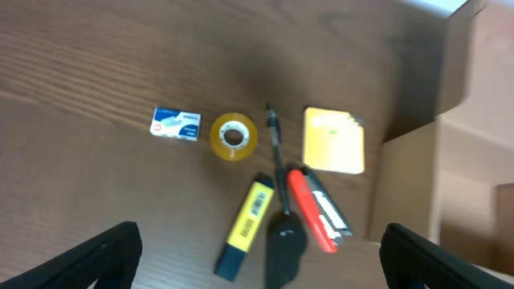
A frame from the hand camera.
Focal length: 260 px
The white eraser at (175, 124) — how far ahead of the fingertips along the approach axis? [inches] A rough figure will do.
Around 8 in forward.
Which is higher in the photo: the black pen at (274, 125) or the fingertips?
In the photo, the black pen at (274, 125) appears higher than the fingertips.
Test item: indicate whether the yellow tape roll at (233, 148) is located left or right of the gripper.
left
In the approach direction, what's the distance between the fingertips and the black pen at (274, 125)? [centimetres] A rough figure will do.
About 24 cm.
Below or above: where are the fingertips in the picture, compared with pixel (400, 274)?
The fingertips appear above pixel (400, 274) in the picture.
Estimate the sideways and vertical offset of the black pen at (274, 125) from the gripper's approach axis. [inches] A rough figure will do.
To line the gripper up with the black pen at (274, 125) in its own frame, it should move 1 in to the right and 2 in down.
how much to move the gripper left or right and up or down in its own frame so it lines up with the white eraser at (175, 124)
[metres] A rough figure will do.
Move the gripper 0.10 m to the left and 0.04 m down.
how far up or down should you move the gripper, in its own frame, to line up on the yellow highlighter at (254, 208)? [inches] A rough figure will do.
It's 5 in down in the gripper's frame.
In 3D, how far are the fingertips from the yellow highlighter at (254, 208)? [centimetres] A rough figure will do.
I'd put it at 20 cm.
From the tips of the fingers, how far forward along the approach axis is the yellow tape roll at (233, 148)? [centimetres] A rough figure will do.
Around 20 cm to go.
